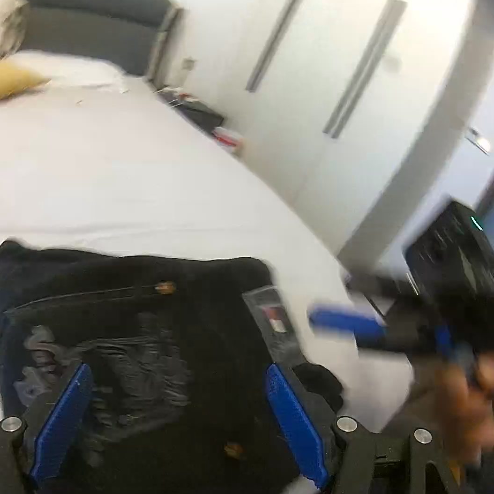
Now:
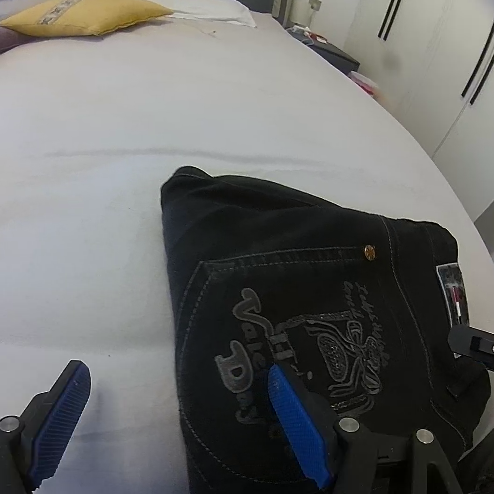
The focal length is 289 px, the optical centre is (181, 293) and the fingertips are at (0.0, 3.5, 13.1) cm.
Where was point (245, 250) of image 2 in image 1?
[39, 296]
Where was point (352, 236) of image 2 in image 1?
[147, 277]
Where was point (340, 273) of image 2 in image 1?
[134, 306]
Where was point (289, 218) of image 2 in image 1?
[83, 268]
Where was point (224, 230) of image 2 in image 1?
[23, 285]
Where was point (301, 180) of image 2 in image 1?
[119, 244]
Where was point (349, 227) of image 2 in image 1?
[145, 271]
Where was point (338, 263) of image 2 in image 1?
[132, 299]
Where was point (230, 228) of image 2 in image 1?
[28, 282]
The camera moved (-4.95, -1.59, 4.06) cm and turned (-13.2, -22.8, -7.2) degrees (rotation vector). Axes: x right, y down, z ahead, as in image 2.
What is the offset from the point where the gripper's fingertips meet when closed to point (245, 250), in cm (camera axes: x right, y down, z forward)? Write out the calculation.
In image 1: (39, 296)
Lens distortion: too large to triangulate
Estimated depth ~ 15.1 cm
Right of the camera = (x - centre x) * depth / focal length = (245 - 181) * 15.1 / 289 = 3.3 cm
Down from the camera = (y - centre y) * depth / focal length = (250 - 293) * 15.1 / 289 = -2.2 cm
Offset = (right, down, depth) - fingertips = (3.3, -2.2, 15.1) - (0.0, 3.5, 13.1) = (3.3, -5.7, 2.0) cm
Between the fingers? no
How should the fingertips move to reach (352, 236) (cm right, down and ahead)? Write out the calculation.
In image 1: (147, 277)
Lens distortion: too large to triangulate
Estimated depth ~ 16.5 cm
Right of the camera ~ 11.4 cm
Down from the camera ~ -3.8 cm
Offset = (right, down, depth) - fingertips = (11.4, -3.8, 16.5) - (0.0, 3.5, 13.1) = (11.4, -7.3, 3.4) cm
Between the fingers? no
